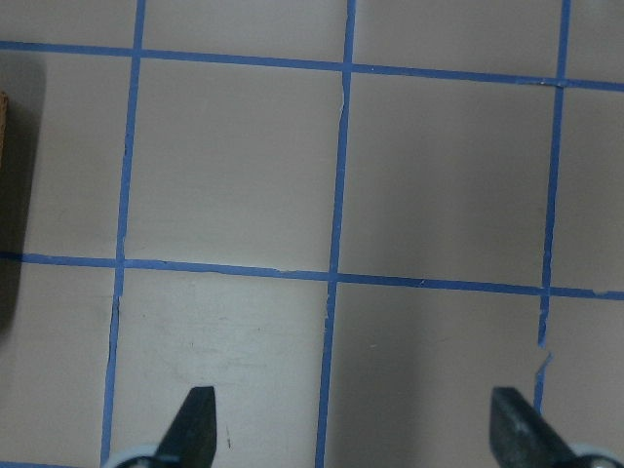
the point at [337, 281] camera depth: 51.2 cm
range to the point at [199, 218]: 51.2 cm
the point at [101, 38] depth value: 51.5 cm
